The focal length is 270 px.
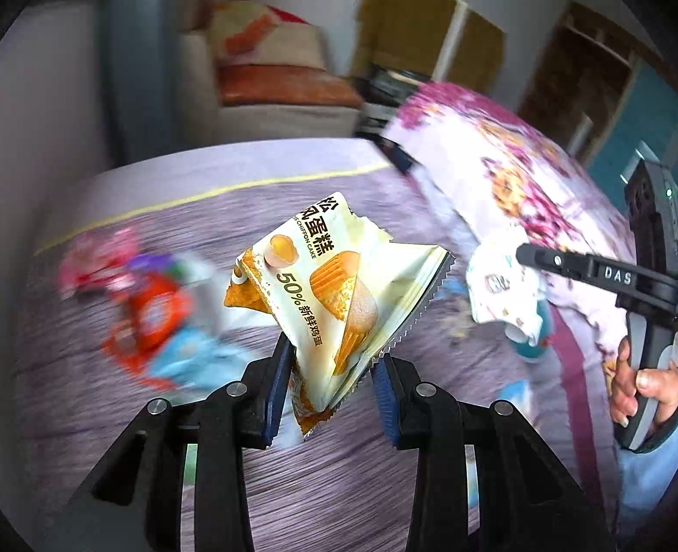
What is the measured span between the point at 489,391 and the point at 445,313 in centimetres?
10.8

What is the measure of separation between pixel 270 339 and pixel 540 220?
0.568m

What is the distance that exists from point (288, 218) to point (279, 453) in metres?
0.252

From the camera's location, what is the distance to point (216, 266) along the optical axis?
10.01 inches

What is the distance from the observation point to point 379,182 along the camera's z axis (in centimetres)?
40.4

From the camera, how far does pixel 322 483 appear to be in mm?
164

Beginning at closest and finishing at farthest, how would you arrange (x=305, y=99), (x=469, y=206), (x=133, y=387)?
(x=133, y=387), (x=469, y=206), (x=305, y=99)

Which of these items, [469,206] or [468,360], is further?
[469,206]

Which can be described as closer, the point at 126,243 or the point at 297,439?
the point at 297,439

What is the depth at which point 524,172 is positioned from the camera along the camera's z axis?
1.652ft

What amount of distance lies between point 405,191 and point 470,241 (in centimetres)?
34.2

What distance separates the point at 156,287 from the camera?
193 mm

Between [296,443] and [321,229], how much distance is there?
169mm

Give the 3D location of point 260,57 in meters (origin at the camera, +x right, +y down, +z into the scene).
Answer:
(-0.387, -1.111, 0.975)

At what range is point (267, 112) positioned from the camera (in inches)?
35.32

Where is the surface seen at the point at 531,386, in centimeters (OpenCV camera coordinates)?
(25.2, 14.3, 25.9)

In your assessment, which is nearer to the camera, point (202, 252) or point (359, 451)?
point (359, 451)

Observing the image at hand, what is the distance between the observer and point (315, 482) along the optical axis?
16.3 centimetres

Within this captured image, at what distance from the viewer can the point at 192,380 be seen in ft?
0.575

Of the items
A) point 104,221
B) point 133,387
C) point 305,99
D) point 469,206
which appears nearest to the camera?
point 133,387

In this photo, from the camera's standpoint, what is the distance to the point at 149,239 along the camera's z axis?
0.819 feet

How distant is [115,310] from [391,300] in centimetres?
26.0

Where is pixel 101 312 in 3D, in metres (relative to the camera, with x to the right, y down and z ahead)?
(-0.238, 0.037, 0.187)
